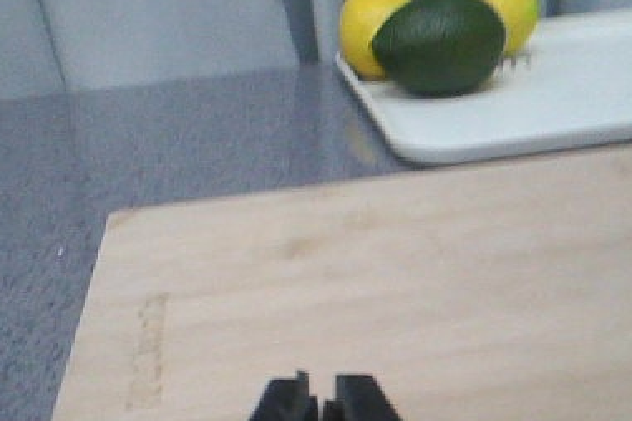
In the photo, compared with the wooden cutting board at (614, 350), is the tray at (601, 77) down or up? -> Up.
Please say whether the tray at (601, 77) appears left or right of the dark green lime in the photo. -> Right.
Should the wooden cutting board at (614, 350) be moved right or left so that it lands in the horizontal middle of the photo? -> Left.
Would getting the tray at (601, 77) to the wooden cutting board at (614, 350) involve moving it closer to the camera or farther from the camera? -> Closer.
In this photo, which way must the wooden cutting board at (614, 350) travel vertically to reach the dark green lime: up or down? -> Up.
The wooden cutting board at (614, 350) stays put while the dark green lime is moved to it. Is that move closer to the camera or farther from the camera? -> Closer.
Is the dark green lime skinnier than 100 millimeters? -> Yes.
